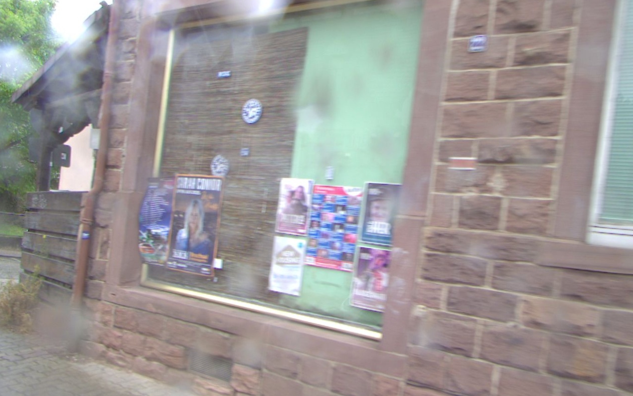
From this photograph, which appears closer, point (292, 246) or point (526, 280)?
point (526, 280)

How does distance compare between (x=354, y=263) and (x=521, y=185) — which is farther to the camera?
(x=354, y=263)

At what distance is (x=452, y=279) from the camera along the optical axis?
9.51ft

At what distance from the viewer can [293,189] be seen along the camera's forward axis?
3908 millimetres

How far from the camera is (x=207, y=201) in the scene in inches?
172

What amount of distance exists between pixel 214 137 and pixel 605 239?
3.16 metres

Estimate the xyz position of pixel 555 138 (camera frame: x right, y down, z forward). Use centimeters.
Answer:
(134, -32, 275)

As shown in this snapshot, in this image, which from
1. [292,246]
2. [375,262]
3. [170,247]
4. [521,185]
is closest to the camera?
[521,185]

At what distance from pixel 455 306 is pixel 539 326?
47 cm

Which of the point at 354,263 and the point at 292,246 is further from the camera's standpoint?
the point at 292,246

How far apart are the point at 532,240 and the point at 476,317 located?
53 centimetres

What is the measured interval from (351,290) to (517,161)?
4.74 feet

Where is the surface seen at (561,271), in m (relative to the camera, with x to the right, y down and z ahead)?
(1.34, 0.39, 2.61)

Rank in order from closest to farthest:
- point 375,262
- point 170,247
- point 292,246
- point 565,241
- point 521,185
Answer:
point 565,241
point 521,185
point 375,262
point 292,246
point 170,247

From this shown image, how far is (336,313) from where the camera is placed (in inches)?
141

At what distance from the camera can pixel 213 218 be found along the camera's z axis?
4.29 meters

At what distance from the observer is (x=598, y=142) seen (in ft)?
8.62

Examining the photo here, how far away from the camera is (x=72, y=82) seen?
248 inches

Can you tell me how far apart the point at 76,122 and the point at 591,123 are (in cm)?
607

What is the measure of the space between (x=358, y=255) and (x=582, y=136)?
1.59 meters

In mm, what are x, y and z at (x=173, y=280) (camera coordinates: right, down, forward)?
(-1339, 747, 4620)

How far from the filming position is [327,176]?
12.2 feet

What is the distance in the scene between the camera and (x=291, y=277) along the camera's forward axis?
380 cm
